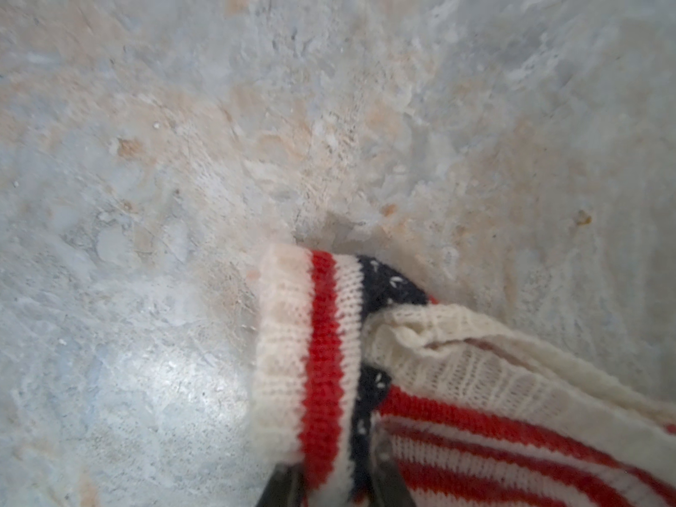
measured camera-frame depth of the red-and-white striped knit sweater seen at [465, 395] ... 9.6 cm
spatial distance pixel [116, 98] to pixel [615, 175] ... 17.7 cm
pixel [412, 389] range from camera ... 9.5 cm
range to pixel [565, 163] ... 10.5 cm
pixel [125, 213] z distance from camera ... 10.0 cm
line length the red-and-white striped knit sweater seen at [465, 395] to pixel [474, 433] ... 1.3 cm
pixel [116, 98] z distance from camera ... 10.1 cm
